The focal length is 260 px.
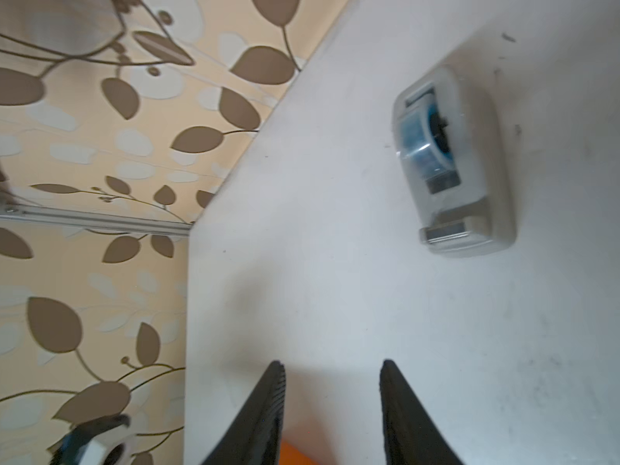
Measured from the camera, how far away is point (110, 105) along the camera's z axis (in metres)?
0.479

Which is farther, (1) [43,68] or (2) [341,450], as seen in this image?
(1) [43,68]

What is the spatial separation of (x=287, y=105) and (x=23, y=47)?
35.9cm

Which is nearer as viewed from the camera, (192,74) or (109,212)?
(192,74)

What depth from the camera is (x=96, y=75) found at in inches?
16.80

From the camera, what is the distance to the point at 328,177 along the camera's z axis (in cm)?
32.3

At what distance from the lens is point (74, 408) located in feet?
2.195

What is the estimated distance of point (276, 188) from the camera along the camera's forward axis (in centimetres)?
43.2

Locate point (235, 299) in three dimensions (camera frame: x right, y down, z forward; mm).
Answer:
(-143, 122, 525)

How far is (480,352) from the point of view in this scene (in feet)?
0.564

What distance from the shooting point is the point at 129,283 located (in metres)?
0.807

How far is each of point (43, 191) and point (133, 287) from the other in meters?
0.302

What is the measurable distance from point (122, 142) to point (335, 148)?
481 mm

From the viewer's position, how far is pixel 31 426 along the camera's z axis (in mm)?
628

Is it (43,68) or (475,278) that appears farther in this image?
(43,68)

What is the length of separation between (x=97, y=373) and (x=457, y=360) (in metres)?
0.860

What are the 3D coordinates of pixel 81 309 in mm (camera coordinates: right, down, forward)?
(-587, 186, 731)

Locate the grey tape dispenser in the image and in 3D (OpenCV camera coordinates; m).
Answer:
[453,169], at (0.093, -0.038, 0.158)
